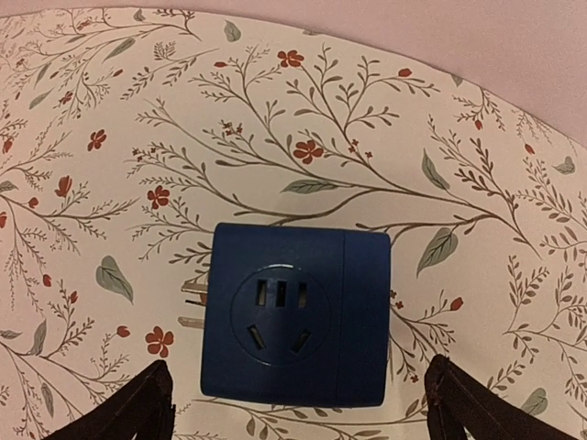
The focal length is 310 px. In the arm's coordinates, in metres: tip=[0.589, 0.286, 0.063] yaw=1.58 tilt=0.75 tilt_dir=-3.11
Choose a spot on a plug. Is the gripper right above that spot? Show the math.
Plug: at (296, 330)
Where the gripper would land: (298, 379)
Error right in the picture ≈ 0.000 m
Error up in the picture ≈ 0.017 m
Picture right, in the arm's axes = (cos(yaw), sin(yaw)) = (cos(1.58), sin(1.58)) = (-0.009, 1.000)
Picture up, in the arm's axes = (-sin(yaw), cos(yaw)) = (-1.000, -0.009)
Move = error right × picture right + error up × picture up = 0.000 × (-0.009, 1.000) + 0.017 × (-1.000, -0.009) = (-0.017, 0.000) m
New position = tip + move = (0.589, 0.286) + (-0.017, 0.000) = (0.572, 0.286) m
Distance to move = √((-0.017)² + 0.000²) = 0.017 m
Lined up (within 0.02 m)? 0.017 < 0.02, so yes
